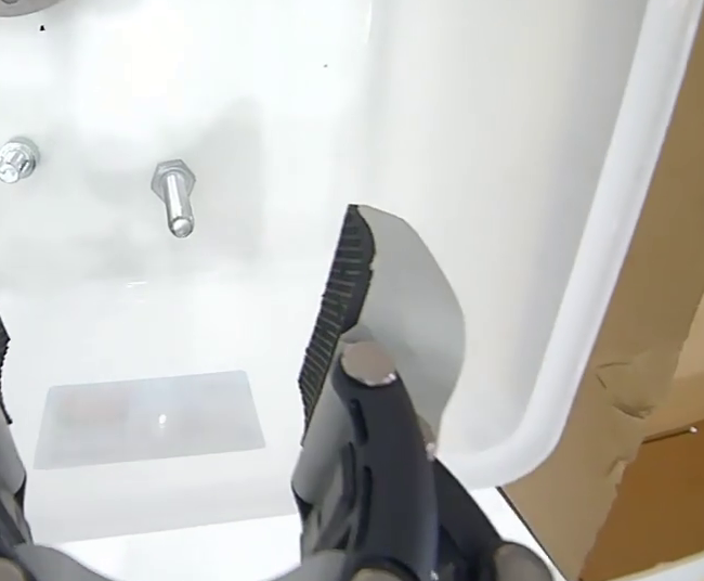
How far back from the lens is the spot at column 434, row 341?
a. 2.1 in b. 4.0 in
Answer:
b. 4.0 in
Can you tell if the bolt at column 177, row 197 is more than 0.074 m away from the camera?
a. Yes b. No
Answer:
a. Yes
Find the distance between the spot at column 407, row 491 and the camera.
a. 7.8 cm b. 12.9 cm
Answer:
a. 7.8 cm
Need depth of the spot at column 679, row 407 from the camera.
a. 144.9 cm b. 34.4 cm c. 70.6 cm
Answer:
b. 34.4 cm
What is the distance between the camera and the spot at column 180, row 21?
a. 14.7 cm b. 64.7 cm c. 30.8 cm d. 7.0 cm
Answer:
a. 14.7 cm
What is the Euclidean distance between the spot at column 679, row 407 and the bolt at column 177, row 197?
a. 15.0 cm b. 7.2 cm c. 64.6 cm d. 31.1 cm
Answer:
d. 31.1 cm
